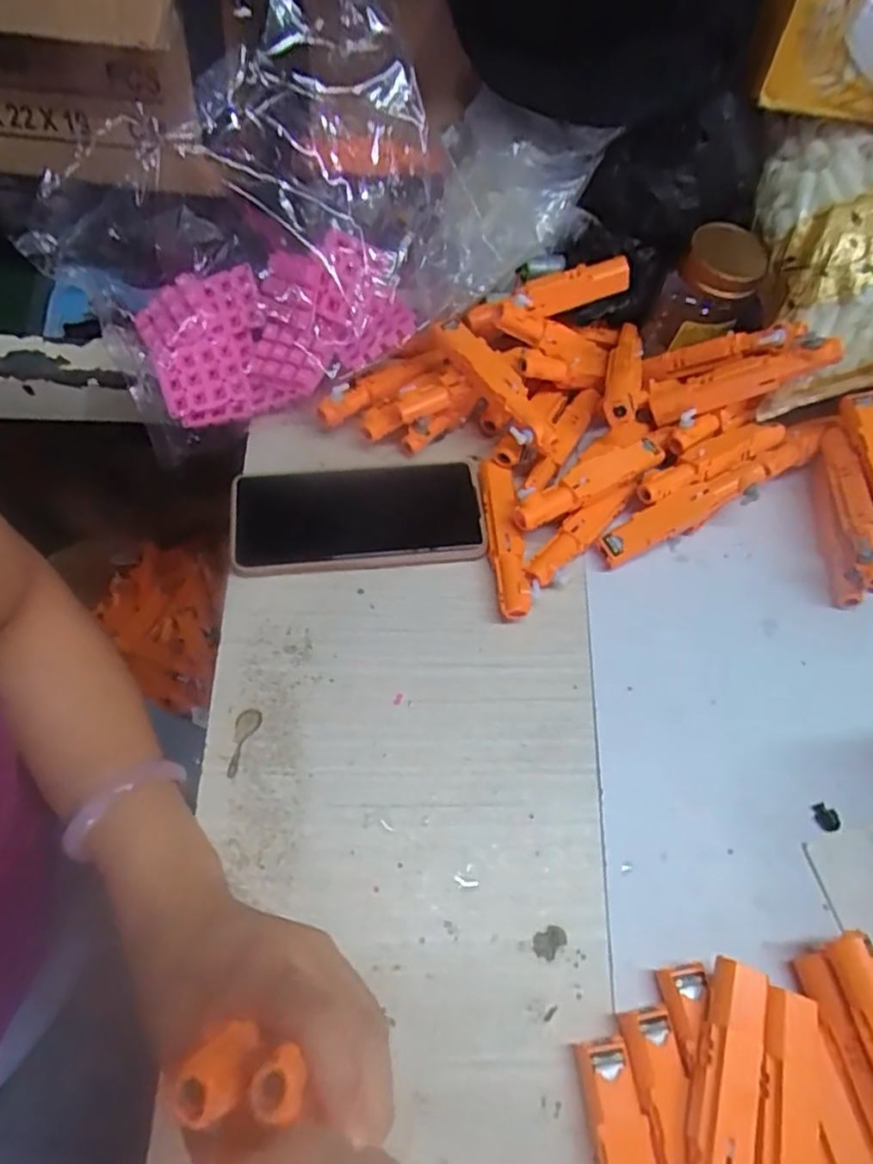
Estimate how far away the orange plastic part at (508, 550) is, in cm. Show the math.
Opposite edges: (492, 459), (517, 620)
True size across the view ≈ 10.7 cm
Size in the image = √((517 − 492)² + (620 − 459)²) = 163 px
Focal length ≈ 650 px
Distance = focal length × true size ÷ size in the image = 650 × 10.7 ÷ 163 = 42.7 cm
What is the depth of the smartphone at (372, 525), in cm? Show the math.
Opposite edges: (231, 527), (480, 510)
True size across the view ≈ 16.5 cm
Size in the image = √((480 − 231)² + (527 − 510)²) = 250 px
Distance = focal length × true size ÷ size in the image = 650 × 16.5 ÷ 250 = 42.9 cm
